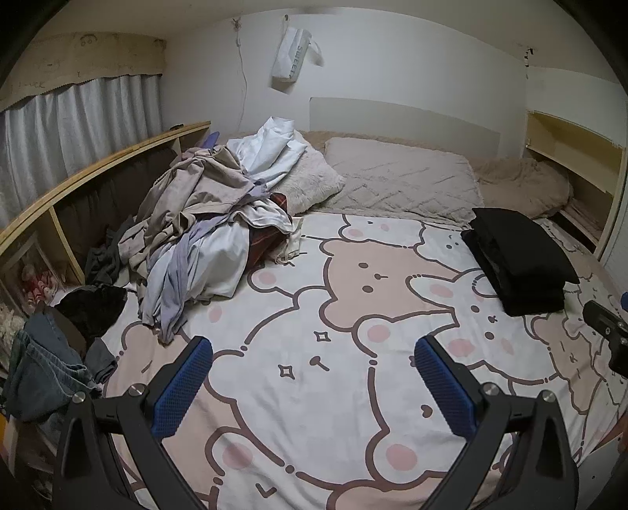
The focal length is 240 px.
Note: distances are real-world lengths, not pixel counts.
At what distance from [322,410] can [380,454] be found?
113 mm

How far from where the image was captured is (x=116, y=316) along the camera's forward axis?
41.9cm

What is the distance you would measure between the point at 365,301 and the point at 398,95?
3.610 feet

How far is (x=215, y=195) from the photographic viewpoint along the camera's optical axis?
509mm

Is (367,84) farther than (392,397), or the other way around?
(367,84)

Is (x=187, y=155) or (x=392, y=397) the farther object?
(x=187, y=155)

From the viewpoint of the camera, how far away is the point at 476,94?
0.840 metres

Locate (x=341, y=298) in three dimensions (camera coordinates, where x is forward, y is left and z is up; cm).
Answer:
(51.2, -6.4, -6.5)

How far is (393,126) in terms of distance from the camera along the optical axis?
1.047 metres

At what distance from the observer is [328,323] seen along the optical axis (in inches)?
18.05

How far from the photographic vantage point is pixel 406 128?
1.042 m

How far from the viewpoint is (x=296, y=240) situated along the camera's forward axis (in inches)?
25.32

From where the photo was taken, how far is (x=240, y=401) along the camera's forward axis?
322mm

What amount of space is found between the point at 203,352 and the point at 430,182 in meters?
0.935

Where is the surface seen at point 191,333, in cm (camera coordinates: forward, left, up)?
(42.4, 23.7, -12.9)

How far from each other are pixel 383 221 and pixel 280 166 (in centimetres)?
38.1

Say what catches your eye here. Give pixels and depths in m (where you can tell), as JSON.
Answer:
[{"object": "dark garment", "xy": [94, 306]}, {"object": "cartoon-print bedspread", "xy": [314, 392], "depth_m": 0.341}]

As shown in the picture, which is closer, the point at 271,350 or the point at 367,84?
the point at 271,350
